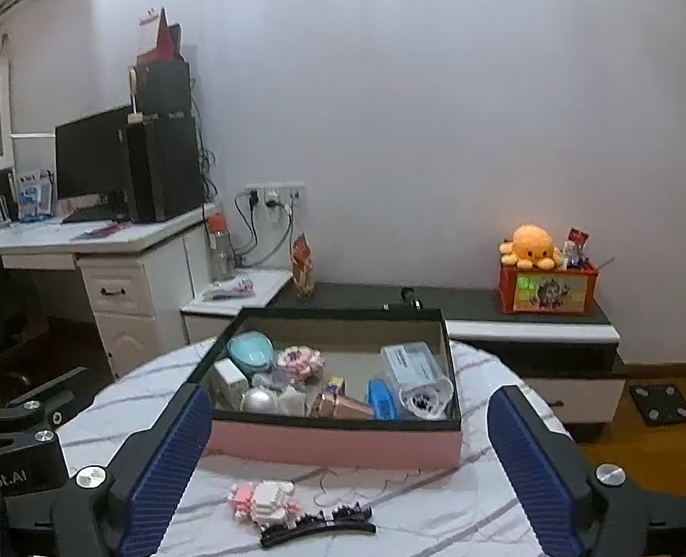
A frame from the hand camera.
shallower of pixel x=461, y=220 and pixel x=579, y=342: pixel x=579, y=342
pixel x=439, y=242 depth (from camera) (metres): 1.55
lens-to-pixel x=248, y=287 distance (metres): 1.48
